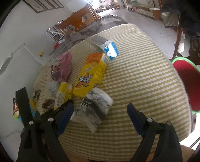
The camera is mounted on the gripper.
[request] How far are the black-and-white printed wrapper at [96, 106] and the yellow-and-white striped cloth at [143, 77] from each other? Report lengths in millimeters. Digits only.
[reply] 123
[request] How far are the yellow carton at [63, 94] and the snack box at [91, 74] from each other? Report lengths in millimeters. Digits only.
[reply] 100
[request] need width of the snack box at [91, 74]
Report lengths in millimeters. Digits only.
[reply] 67
